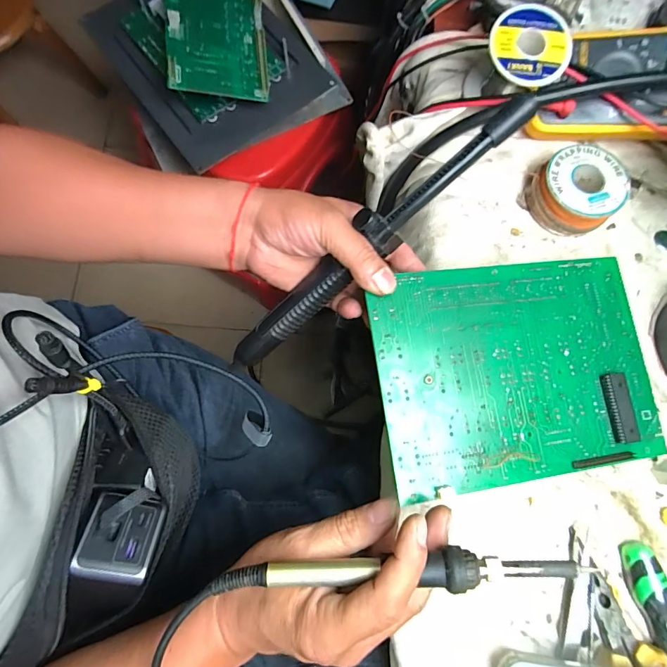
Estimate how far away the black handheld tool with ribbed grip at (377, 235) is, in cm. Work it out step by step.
Endpoints: (238, 366), (523, 94)
Physical span ≈ 29.8 cm
Span in the image = √((523 − 238)² + (366 − 94)²) = 394 px
Focal length ≈ 410 px
Distance = focal length × physical span ÷ span in the image = 410 × 29.8 ÷ 394 = 31.0 cm
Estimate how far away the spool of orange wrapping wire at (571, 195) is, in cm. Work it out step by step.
Endpoints: (536, 222), (616, 157)
Physical span ≈ 8.9 cm
Span in the image = √((616 − 536)² + (222 − 157)²) = 103 px
Distance = focal length × physical span ÷ span in the image = 410 × 8.9 ÷ 103 = 35.4 cm
